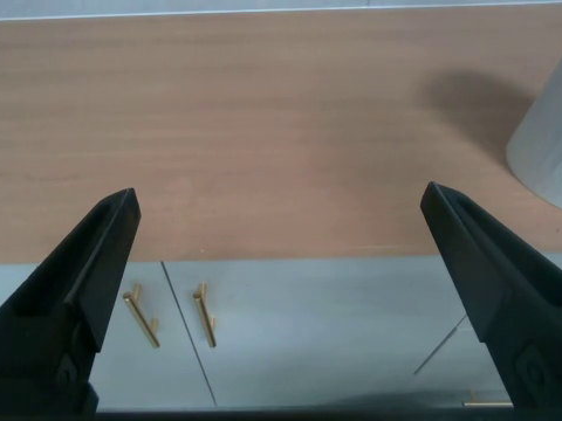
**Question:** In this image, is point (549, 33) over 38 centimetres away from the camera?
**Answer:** yep

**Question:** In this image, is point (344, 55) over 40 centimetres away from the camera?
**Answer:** yep

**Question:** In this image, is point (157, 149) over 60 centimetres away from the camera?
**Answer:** nope

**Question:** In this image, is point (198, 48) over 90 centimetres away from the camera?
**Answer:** nope

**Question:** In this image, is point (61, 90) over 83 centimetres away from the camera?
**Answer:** nope

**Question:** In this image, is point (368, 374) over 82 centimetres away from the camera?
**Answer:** nope

